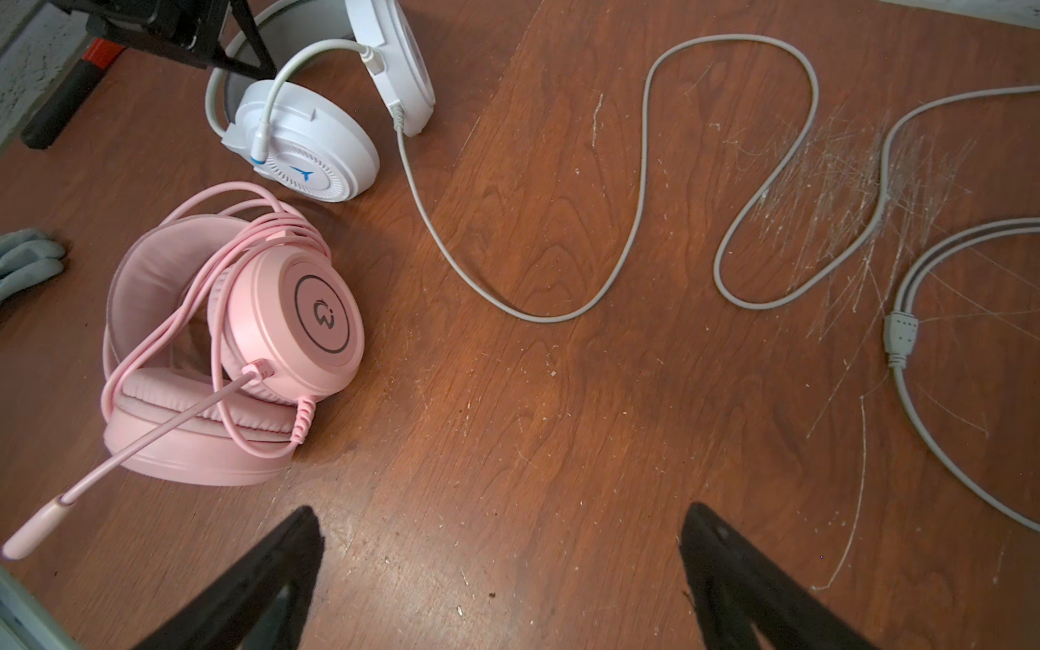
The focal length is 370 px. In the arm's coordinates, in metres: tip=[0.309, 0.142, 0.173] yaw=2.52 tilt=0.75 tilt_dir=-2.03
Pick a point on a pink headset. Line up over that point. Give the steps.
Pink headset: pixel (179, 418)
Spot straight below the gripper: (529, 463)
Offset right in the picture: about -0.153 m
Offset up in the picture: about 0.027 m
Picture right, in the arm's axes = (cos(yaw), sin(yaw)) = (cos(2.52), sin(2.52)) = (-0.813, 0.582)
Picture up, in the arm's axes = (-sin(yaw), cos(yaw)) = (-0.582, -0.813)
Move = offset right * picture right + offset up * picture up = -0.153 * (-0.813, 0.582) + 0.027 * (-0.582, -0.813) = (0.109, -0.111) m
Goal = tip + move = (0.309, 0.142) + (0.109, -0.111) = (0.418, 0.031) m
Distance to move = sqrt(0.109^2 + (-0.111)^2) = 0.156 m
Lined up to begin with (within 0.02 m)? 0.156 >= 0.02, so no
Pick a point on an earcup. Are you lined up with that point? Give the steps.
Earcup: pixel (323, 158)
Spot straight below the gripper: (529, 463)
Offset right in the picture: about -0.141 m
Offset up in the picture: about 0.198 m
Picture right, in the arm's axes = (cos(yaw), sin(yaw)) = (cos(2.52), sin(2.52)) = (-0.813, 0.582)
Picture up, in the arm's axes = (-sin(yaw), cos(yaw)) = (-0.582, -0.813)
Move = offset right * picture right + offset up * picture up = -0.141 * (-0.813, 0.582) + 0.198 * (-0.582, -0.813) = (-0.001, -0.243) m
Goal = tip + move = (0.309, 0.142) + (-0.001, -0.243) = (0.308, -0.101) m
Distance to move = sqrt((-0.001)^2 + (-0.243)^2) = 0.243 m
Lined up (within 0.02 m)? 0.243 >= 0.02, so no
